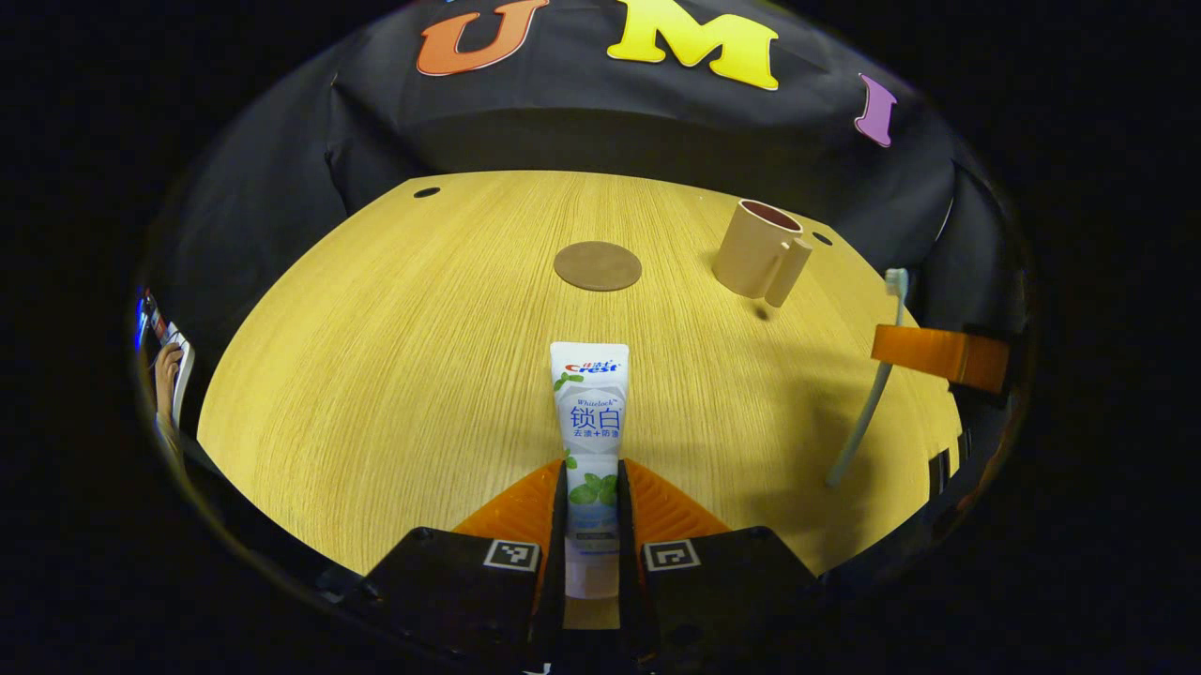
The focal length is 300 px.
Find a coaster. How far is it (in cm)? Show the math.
Pixel: (599, 265)
Endpoints: (554, 266), (641, 266)
Span in pixels = 641 − 554 = 87 px
True span ≈ 8.5 cm
Depth = focal length × true span / span in pixels = 300 × 8.5 / 87 = 29.3 cm
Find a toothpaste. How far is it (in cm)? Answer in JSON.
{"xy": [590, 427], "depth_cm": 13.0}
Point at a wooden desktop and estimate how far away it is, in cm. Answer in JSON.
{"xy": [394, 356], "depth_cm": 18.9}
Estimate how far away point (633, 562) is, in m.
0.06
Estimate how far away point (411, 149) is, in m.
0.41
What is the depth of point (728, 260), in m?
0.27
